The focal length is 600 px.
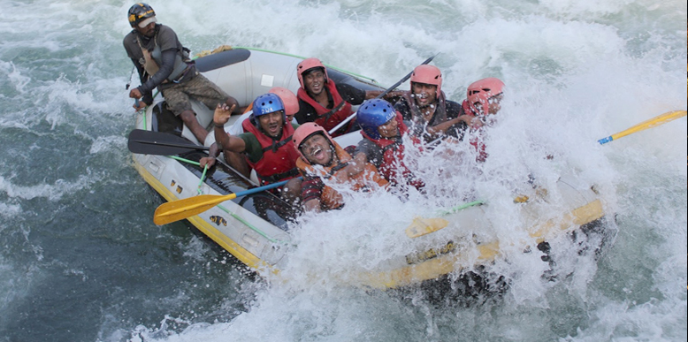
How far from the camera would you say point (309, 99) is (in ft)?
17.7

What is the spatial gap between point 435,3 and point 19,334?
753 centimetres

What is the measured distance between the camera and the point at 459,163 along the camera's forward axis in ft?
14.0

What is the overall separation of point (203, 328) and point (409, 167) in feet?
6.76

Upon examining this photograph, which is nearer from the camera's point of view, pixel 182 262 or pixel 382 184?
pixel 382 184

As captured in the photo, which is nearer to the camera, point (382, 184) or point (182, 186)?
point (382, 184)

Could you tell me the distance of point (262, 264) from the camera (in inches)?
179

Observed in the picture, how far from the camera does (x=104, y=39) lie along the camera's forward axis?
9.48 m

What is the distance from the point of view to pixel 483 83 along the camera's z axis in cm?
466

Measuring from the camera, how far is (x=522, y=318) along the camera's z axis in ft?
15.0

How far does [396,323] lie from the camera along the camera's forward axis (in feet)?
15.1

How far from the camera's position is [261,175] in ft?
16.5

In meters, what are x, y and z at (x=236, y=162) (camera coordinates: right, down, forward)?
(-0.92, -0.08, 5.17)

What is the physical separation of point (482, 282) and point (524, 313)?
0.69 meters

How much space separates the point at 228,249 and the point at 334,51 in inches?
185

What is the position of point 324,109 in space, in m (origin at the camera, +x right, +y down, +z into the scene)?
(-0.18, -0.56, 5.42)

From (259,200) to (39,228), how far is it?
8.45 feet

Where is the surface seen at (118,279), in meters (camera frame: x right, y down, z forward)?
(-1.98, 0.96, 5.30)

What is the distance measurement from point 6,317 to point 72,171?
2.01 metres

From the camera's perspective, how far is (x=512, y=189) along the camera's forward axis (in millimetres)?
4133
